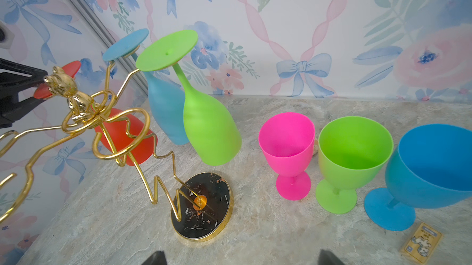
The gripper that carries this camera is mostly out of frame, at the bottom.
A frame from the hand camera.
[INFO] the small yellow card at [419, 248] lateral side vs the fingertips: Right.
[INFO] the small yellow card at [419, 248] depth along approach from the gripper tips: 123 millimetres.
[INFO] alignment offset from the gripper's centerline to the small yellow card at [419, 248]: Right by 277 millimetres, down by 151 millimetres.
